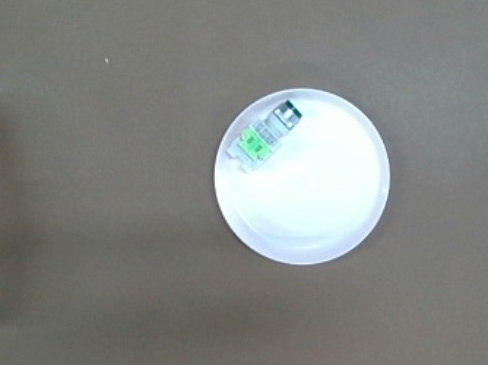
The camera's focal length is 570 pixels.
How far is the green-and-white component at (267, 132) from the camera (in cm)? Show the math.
Physical span ~ 7.8 cm
Edge pixels: (239, 161), (293, 107)
Apparent span = sqrt((293 - 239)**2 + (161 - 107)**2) = 76 px
Depth = focal length * physical span / apparent span = 570 * 7.8 / 76 = 58.5 cm
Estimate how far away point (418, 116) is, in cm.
60.0
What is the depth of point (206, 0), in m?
0.584
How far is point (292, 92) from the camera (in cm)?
58.1
